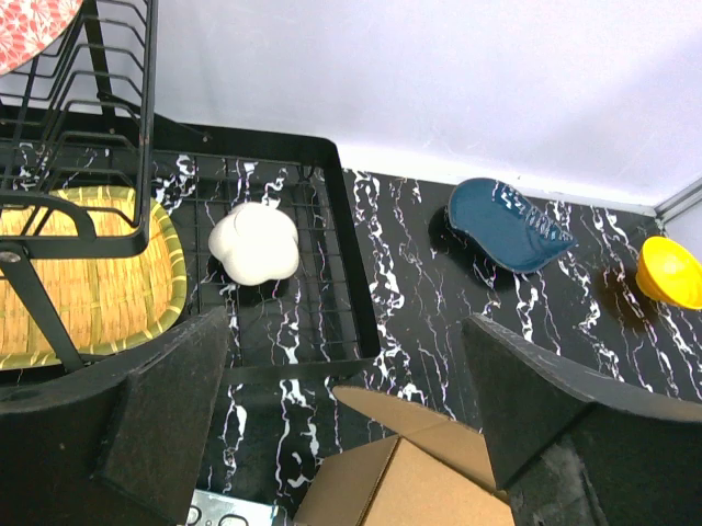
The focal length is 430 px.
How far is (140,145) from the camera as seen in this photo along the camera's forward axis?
0.718 feet

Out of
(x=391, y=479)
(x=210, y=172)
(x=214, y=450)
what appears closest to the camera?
(x=391, y=479)

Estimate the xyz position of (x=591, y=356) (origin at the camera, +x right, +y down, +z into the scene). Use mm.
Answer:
(326, 123, 579)

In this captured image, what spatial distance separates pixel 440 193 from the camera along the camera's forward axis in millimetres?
645

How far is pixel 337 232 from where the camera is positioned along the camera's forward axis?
0.514 metres

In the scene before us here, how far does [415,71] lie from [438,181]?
0.612ft

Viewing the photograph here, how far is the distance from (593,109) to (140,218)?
622 millimetres

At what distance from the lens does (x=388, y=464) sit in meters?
0.246

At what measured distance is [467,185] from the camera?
0.627m

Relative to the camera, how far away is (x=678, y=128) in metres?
0.647

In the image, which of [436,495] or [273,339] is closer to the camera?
[436,495]

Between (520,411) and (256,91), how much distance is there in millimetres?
514

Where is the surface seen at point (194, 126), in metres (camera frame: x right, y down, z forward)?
(-0.175, -0.156, 0.472)

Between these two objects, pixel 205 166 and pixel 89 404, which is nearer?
pixel 89 404

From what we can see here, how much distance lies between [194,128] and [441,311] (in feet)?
1.188

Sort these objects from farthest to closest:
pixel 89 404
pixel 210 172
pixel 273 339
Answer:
pixel 210 172 > pixel 273 339 > pixel 89 404

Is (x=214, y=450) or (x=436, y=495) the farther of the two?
(x=214, y=450)

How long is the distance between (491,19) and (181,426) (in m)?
0.512

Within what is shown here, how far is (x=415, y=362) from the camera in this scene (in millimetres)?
492

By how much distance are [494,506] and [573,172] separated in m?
0.630

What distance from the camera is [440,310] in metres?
0.538

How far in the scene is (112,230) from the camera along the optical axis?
40.9cm

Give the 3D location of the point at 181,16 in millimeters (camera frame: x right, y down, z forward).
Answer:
(-174, -254, 430)
